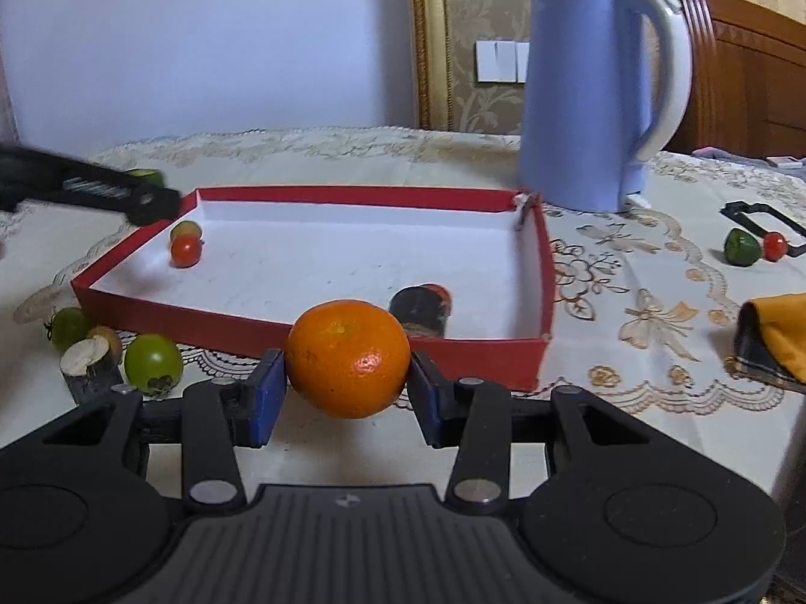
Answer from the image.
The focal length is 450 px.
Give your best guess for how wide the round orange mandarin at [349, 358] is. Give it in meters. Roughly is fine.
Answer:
0.04 meters.
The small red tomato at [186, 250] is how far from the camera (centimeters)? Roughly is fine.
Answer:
35 centimeters.
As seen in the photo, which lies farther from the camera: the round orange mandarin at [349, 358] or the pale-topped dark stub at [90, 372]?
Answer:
The pale-topped dark stub.
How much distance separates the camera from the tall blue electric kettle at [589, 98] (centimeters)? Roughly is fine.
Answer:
35 centimeters.
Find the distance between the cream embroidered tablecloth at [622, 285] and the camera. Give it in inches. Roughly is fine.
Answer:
11 inches.
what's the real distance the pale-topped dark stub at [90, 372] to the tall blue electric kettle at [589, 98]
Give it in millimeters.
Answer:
439 millimeters.
